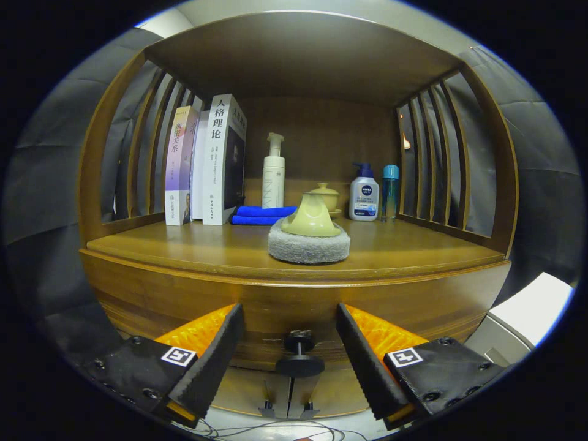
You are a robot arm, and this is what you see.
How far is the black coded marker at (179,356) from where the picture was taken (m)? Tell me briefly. Along the camera's viewing axis, the black coded marker at (179,356) is 0.055 meters out.
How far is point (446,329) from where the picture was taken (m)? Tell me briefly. Along the camera's viewing axis, point (446,329) is 0.136 meters out.
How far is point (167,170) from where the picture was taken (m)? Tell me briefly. Along the camera's viewing axis, point (167,170) is 0.269 meters out.
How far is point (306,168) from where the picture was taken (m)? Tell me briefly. Along the camera's viewing axis, point (306,168) is 0.470 meters out.
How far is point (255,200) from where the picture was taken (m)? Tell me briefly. Along the camera's viewing axis, point (255,200) is 0.470 meters out.
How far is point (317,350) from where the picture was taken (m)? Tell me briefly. Along the camera's viewing axis, point (317,350) is 0.134 meters out.
